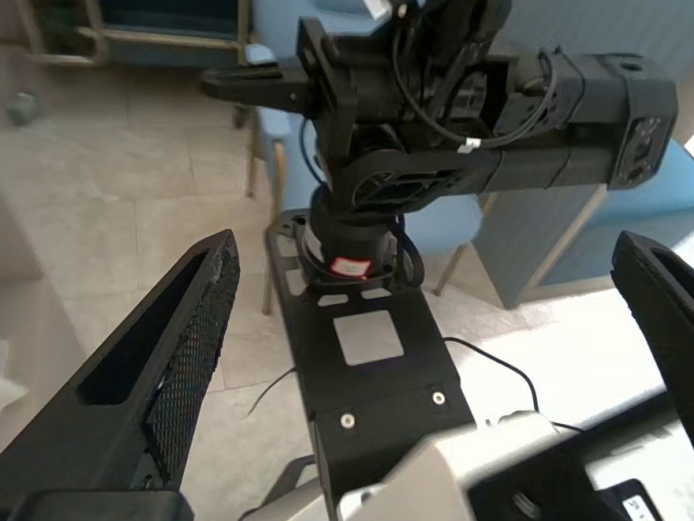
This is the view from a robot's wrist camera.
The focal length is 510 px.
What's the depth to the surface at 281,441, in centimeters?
Around 120.8 cm.
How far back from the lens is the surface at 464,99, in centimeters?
Around 38.3 cm.
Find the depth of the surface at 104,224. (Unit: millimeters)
Around 1502 mm.
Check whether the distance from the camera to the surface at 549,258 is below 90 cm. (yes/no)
No.
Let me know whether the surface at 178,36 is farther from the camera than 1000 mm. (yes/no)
Yes.
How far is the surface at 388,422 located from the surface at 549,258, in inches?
Around 42.6 in.
